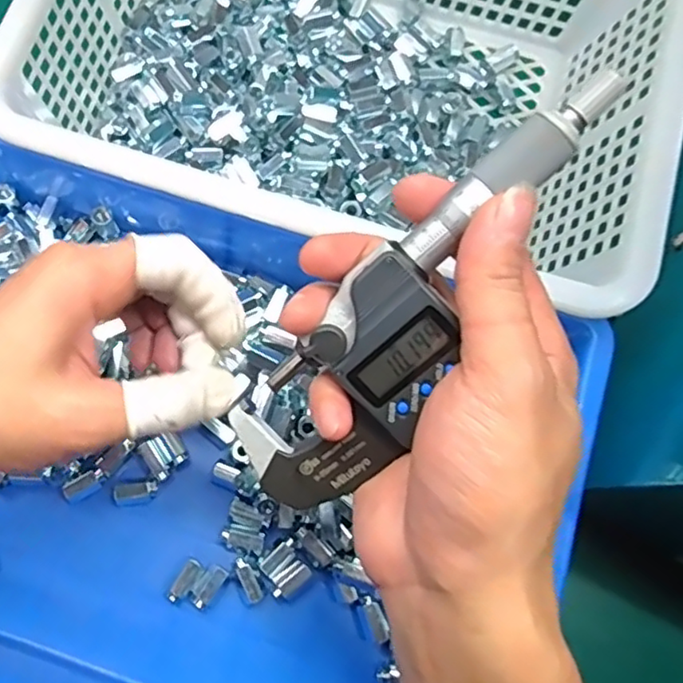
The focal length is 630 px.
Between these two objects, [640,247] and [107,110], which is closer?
[640,247]

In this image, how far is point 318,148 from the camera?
357 millimetres

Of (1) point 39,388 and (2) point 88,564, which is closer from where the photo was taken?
(1) point 39,388

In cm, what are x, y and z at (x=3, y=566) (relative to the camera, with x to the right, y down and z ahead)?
(-17.1, 11.3, 29.1)

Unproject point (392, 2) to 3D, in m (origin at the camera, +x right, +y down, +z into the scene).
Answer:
(0.028, -0.215, 0.407)

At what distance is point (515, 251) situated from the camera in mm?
193

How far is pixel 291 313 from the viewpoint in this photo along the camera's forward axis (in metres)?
0.204

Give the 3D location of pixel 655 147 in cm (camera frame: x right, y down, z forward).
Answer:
(13.9, -9.0, 32.0)

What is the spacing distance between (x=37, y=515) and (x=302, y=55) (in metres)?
0.299

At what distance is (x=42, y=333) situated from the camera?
7.51 inches

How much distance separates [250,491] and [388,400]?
12.6 centimetres

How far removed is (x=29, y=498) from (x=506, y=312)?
250mm

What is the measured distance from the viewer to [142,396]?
0.204 m

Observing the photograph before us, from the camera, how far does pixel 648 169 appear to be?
0.316m

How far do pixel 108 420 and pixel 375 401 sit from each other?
0.288 feet

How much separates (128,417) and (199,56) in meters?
0.241

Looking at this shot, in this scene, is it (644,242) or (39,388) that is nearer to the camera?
(39,388)

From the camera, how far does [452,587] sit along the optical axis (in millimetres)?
180

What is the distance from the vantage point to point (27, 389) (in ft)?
0.609

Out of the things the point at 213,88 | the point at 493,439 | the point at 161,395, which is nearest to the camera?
the point at 493,439

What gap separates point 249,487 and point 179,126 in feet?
0.663

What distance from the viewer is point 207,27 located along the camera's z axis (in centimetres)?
35.0

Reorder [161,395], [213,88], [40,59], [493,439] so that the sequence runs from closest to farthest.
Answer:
[493,439], [161,395], [40,59], [213,88]
